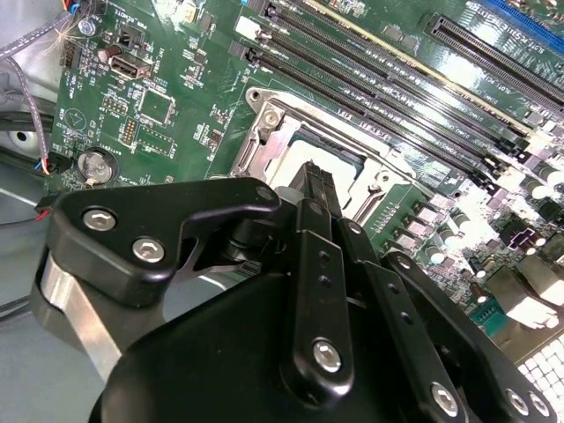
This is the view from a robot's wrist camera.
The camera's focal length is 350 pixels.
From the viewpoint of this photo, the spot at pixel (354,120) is 18 cm away.
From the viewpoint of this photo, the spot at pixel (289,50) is 16 cm away.
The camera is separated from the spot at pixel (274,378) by 6 cm.
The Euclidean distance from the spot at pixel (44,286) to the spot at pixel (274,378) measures 5 cm.
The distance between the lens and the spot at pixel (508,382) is 8 cm.
